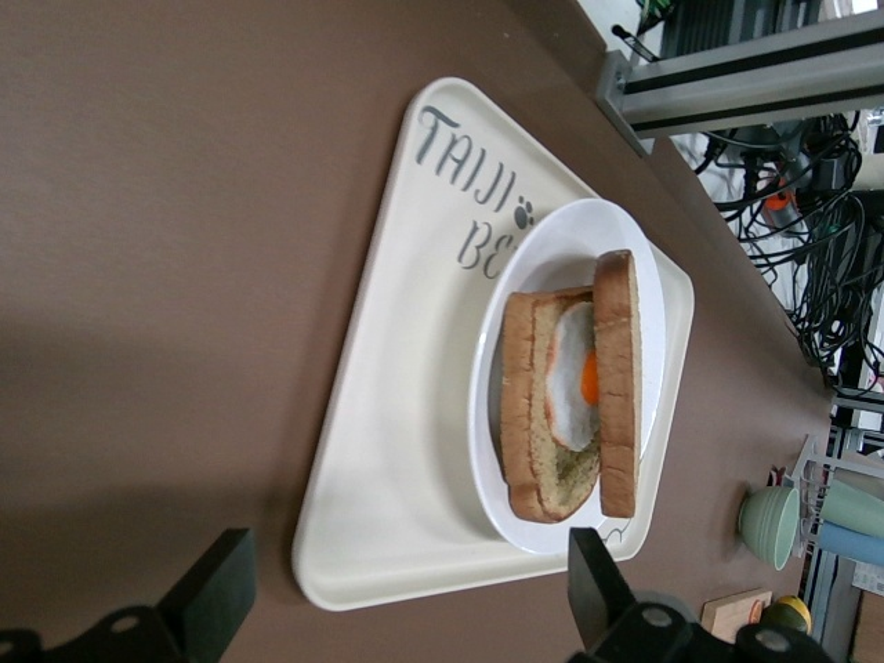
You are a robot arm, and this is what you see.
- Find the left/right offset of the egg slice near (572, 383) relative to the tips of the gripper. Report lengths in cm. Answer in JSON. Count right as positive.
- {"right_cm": 8}
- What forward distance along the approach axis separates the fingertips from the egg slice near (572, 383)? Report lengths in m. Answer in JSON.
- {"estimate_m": 0.15}
